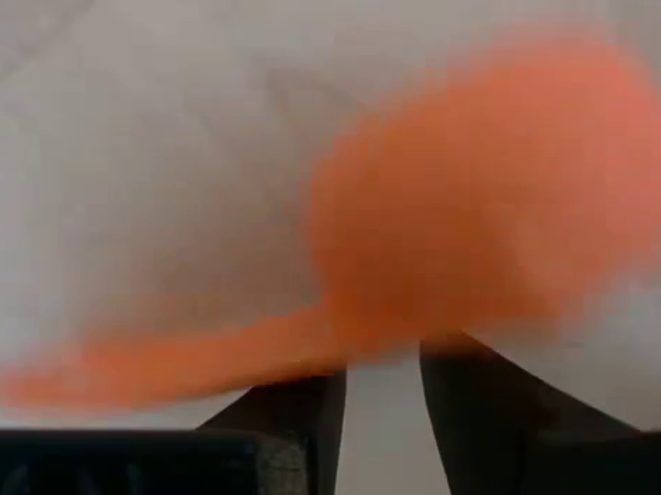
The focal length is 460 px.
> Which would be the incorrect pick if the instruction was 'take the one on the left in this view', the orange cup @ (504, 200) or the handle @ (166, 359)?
the orange cup
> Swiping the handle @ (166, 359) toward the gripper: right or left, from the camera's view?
right
